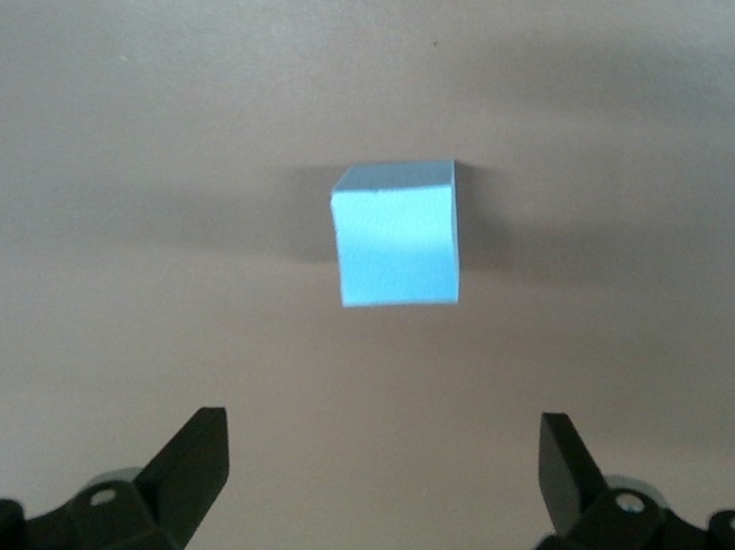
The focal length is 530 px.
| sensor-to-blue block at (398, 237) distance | 26 centimetres |
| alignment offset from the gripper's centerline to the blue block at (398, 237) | right 0 centimetres, up 6 centimetres |
